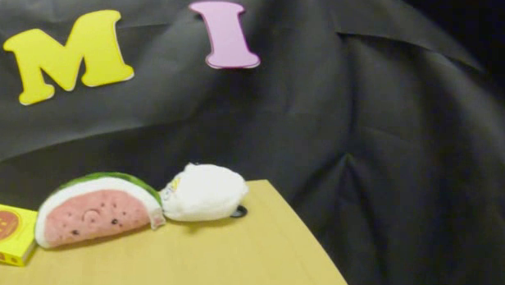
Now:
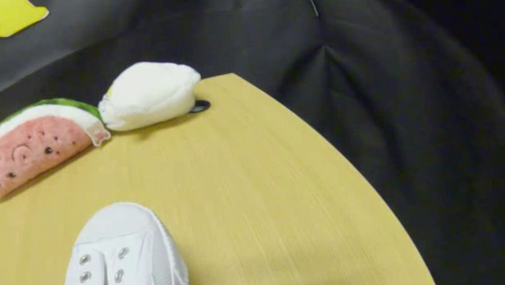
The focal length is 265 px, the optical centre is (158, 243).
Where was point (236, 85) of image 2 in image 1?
[270, 198]
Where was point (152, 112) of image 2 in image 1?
[206, 213]
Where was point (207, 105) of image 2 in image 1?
[244, 212]
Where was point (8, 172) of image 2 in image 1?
[74, 229]
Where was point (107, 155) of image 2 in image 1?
[160, 239]
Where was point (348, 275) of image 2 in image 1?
out of view
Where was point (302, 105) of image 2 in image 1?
[312, 211]
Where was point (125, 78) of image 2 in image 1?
[190, 174]
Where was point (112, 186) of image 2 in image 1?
[167, 267]
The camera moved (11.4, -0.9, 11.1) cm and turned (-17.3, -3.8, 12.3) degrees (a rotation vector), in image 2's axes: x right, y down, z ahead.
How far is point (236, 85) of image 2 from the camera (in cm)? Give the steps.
Same point in image 1: (270, 198)
Lens distortion: too large to triangulate
Depth ~ 45.3 cm
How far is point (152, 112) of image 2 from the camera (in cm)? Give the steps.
Same point in image 1: (206, 213)
Lens distortion: too large to triangulate
Depth ~ 38.9 cm
